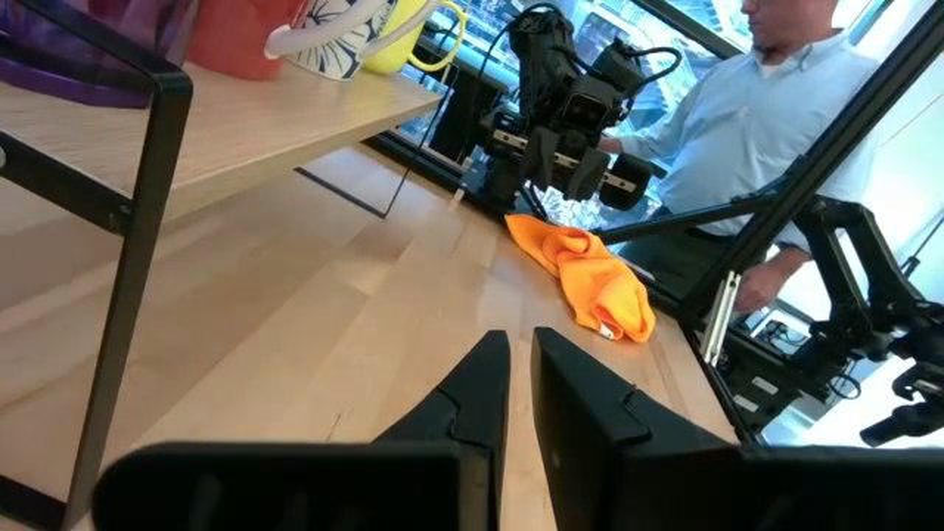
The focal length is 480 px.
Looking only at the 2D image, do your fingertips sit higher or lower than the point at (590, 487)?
higher
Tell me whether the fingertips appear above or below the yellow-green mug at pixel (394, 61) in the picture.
below
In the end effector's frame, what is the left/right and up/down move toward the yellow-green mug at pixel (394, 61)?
8.3 centimetres left and 8.5 centimetres up
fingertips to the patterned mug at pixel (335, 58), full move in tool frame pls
10.3 centimetres left, 8.0 centimetres up and 24.2 centimetres forward
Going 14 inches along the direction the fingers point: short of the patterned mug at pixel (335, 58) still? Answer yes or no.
no
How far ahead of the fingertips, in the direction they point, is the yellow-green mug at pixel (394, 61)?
about 35.3 centimetres
